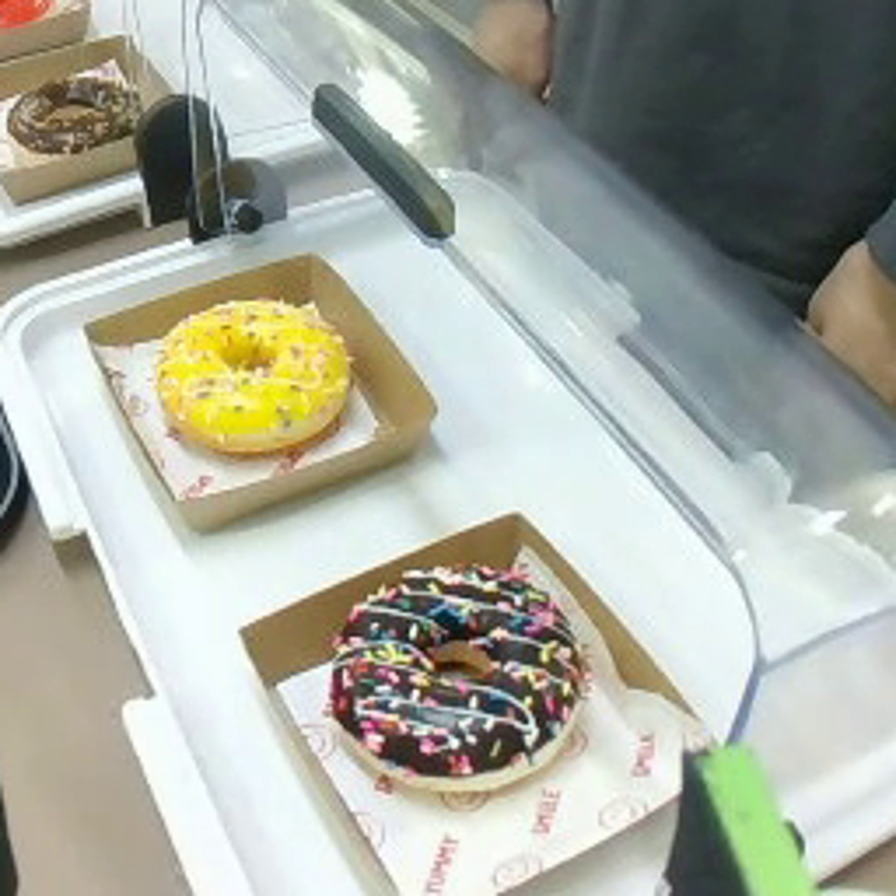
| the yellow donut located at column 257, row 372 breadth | 0.089 m |
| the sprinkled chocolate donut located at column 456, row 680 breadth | 0.091 m |
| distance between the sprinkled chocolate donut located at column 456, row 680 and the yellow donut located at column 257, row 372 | 0.201 m |
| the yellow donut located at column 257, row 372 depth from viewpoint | 0.592 m |
